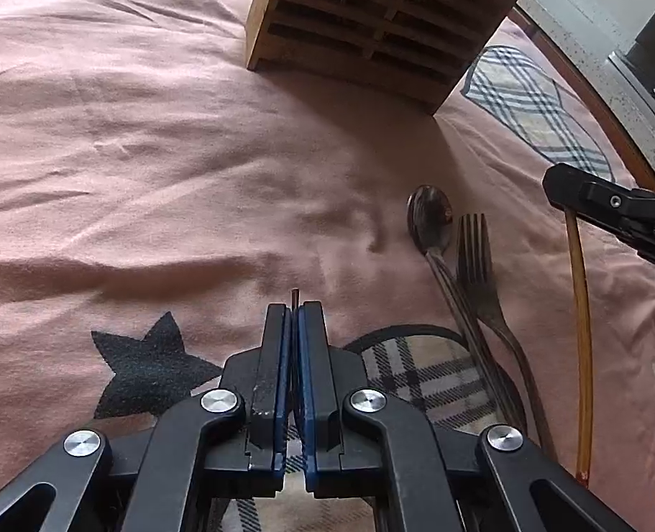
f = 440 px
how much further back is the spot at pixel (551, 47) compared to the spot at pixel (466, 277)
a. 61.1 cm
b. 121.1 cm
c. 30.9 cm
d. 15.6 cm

c.

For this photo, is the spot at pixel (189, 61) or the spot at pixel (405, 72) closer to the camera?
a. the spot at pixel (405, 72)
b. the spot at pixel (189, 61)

b.

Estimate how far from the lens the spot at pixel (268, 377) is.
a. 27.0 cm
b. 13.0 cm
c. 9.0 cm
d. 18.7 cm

c.

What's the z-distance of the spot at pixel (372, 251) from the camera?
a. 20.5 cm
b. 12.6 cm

a.

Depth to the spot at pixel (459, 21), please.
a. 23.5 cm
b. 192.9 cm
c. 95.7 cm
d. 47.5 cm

a.

